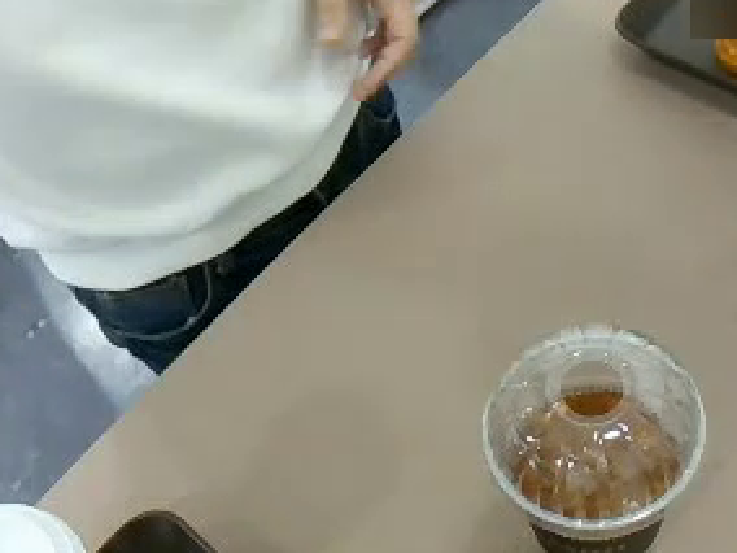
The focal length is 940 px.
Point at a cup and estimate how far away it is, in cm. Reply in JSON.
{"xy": [592, 429], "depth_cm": 37.4}
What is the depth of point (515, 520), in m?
0.52
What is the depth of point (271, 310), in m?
0.64
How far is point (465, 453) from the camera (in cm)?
55.1
